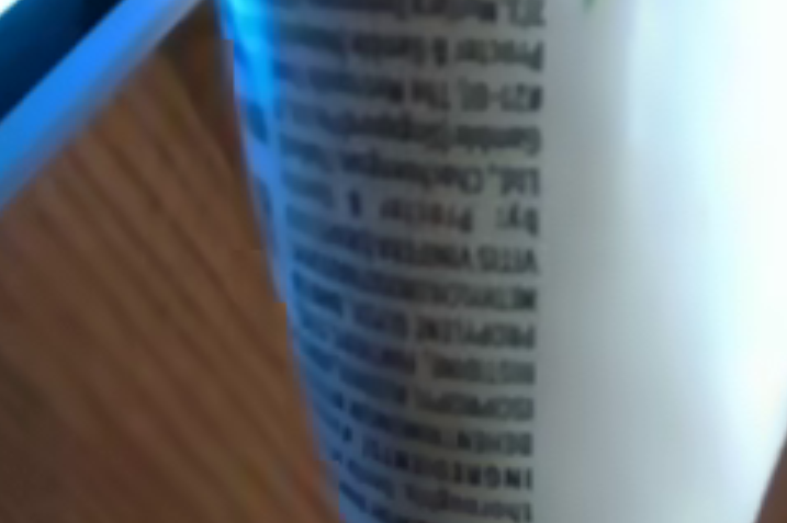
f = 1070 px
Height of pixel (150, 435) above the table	0.0 cm
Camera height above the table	14.8 cm
